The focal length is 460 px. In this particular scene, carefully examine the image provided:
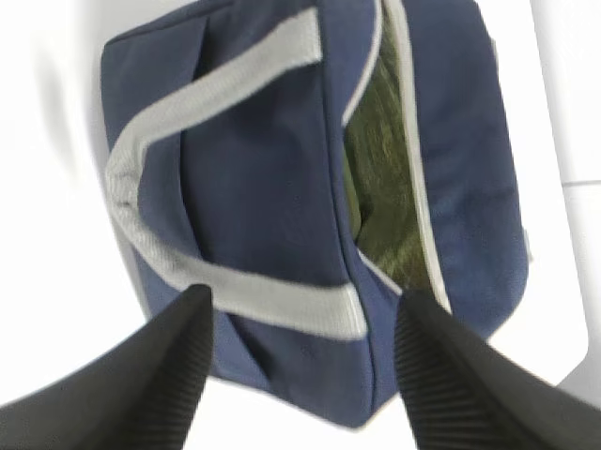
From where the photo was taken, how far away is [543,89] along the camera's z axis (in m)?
0.651

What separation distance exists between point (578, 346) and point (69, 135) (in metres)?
0.683

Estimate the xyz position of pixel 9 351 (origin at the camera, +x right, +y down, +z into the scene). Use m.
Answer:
(-0.183, 0.089, 0.293)

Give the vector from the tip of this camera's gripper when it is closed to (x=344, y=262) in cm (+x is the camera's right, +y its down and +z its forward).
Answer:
(1.2, -1.4, 3.1)

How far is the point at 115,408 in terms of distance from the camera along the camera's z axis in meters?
0.063

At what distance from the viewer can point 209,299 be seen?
0.110m

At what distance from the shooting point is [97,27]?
0.338m

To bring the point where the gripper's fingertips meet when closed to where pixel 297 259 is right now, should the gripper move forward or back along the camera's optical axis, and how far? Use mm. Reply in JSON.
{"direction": "forward", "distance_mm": 46}

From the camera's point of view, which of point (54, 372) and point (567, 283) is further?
point (567, 283)

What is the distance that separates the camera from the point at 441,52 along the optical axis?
26.3 centimetres

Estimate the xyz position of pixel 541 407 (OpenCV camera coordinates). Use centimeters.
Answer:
(3.5, 2.9, 6.8)

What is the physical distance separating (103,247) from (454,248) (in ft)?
0.766

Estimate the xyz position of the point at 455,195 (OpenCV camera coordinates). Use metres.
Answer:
(0.090, -0.008, 0.269)

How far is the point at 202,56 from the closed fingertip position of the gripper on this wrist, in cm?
15.3

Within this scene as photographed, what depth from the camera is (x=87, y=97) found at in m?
0.329

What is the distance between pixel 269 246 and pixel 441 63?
6.27 inches

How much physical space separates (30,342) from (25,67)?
0.595ft

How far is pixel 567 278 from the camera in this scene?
0.657 meters

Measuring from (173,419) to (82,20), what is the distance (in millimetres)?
328

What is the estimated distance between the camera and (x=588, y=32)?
603 millimetres

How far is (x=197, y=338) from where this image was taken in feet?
0.334

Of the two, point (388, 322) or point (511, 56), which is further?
point (511, 56)

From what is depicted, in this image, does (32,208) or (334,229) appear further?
(32,208)

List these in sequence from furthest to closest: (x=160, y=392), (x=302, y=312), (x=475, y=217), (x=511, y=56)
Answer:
(x=511, y=56) > (x=475, y=217) > (x=302, y=312) > (x=160, y=392)

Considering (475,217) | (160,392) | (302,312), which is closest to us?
(160,392)

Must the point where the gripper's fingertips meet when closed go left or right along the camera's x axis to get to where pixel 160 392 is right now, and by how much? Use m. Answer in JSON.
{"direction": "left", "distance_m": 0.026}

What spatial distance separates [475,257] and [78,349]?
0.263m
